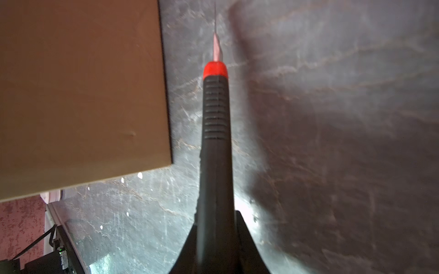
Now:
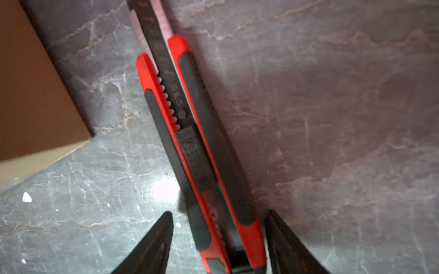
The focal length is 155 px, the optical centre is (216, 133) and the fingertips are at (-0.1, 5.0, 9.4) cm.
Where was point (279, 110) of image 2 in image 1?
[338, 175]
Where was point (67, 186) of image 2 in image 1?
[160, 177]
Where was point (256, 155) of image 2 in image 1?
[305, 210]
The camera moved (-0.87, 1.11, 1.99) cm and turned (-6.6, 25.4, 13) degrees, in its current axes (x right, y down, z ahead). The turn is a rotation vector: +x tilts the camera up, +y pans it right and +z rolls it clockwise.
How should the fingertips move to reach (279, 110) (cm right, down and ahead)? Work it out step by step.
Same point in image 1: (338, 175)
Lens distortion: small
With the camera's turn undone = (338, 175) rotated by (6.6, -25.4, -13) degrees = (254, 134)
Shift in x = 254 − 279 = -25 px
Pixels from centre = 254 − 216 = 38 px
Depth = (focal length × move right − pixels from centre × move ahead) ÷ shift = (155 × (-0.87) − 38 × 1.99) ÷ (-25) = (-134.85 − 75.62) ÷ (-25) = -210.47 ÷ (-25) = 8.4 cm
Right of the camera ≈ 3.4 cm
Down from the camera ≈ -1.1 cm
From the fingertips = (right, down, depth) − fingertips = (3.4, -1.1, 8.4) − (-0.1, 5.0, 9.4) = (3.5, -6.1, -1.0) cm
Between the fingers? no
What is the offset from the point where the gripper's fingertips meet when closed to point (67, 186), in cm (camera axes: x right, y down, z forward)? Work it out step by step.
Same point in image 1: (160, 177)
Lens distortion: small
With the camera's turn undone = (160, 177) rotated by (6.6, -25.4, -13) degrees = (79, 192)
Shift in x = 79 − 67 = 12 px
Pixels from centre = 79 − 216 = -137 px
Depth = (focal length × move right − pixels from centre × move ahead) ÷ shift = (155 × (-0.87) − (-137) × 1.99) ÷ 12 = (-134.85 − (-272.63)) ÷ 12 = 137.78 ÷ 12 = 11.5 cm
Right of the camera = (x − centre x) × depth ÷ focal length = (67 − 216) × 11.5 ÷ 155 = -11.1 cm
Down from the camera = (y − centre y) × depth ÷ focal length = (186 − 133) × 11.5 ÷ 155 = 3.9 cm
From the fingertips = (right, down, depth) − fingertips = (-11.1, 3.9, 11.5) − (-0.1, 5.0, 9.4) = (-11.0, -1.1, 2.1) cm
Between the fingers? no
